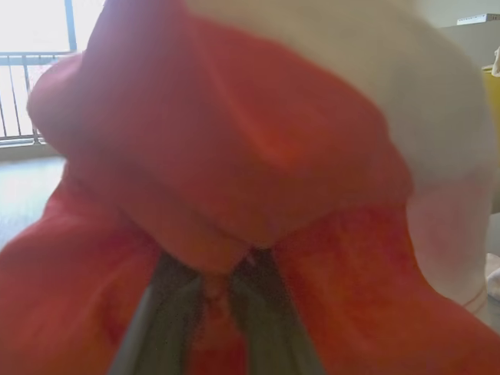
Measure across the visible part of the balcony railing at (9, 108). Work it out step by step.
Physical span ≈ 81.3 cm
Opposite edges: (9, 52), (9, 144)
Apparent span = 144 - 52 = 92 px
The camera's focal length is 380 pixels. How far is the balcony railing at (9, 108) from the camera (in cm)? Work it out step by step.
Distance from the camera = focal length · physical span / apparent span = 380 · 81.3 / 92 = 335.8 cm
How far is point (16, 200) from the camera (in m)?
2.158
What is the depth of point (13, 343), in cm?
9.4
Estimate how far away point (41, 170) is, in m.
2.865
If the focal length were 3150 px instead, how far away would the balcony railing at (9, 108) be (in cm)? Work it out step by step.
Distance from the camera = focal length · physical span / apparent span = 3150 · 81.3 / 92 = 2783.6 cm
